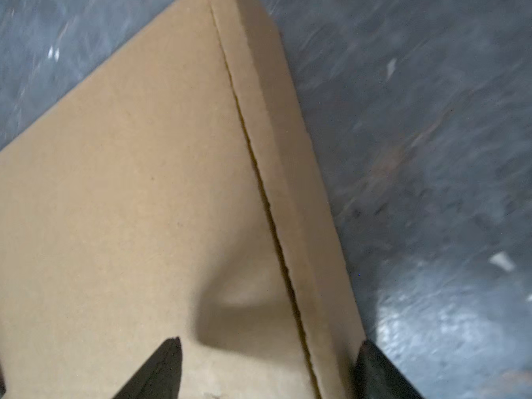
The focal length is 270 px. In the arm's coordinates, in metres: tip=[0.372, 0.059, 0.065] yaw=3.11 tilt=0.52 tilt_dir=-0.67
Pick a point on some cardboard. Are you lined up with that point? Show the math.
Cardboard: pixel (143, 225)
Where the gripper would land: (264, 352)
Gap right in the picture ≈ -0.055 m
Gap up in the picture ≈ 0.038 m
Picture right, in the arm's axes = (cos(yaw), sin(yaw)) = (cos(3.11), sin(3.11)) = (-1.000, 0.032)
Picture up, in the arm's axes = (-sin(yaw), cos(yaw)) = (-0.032, -1.000)
Move = gap right * picture right + gap up * picture up = -0.055 * (-1.000, 0.032) + 0.038 * (-0.032, -1.000) = (0.054, -0.040) m
Target = tip + move = (0.372, 0.059) + (0.054, -0.040) = (0.426, 0.019) m
Distance to move = sqrt(0.054^2 + (-0.040)^2) = 0.067 m
Lined up (within 0.02 m)? 0.067 >= 0.02, so no
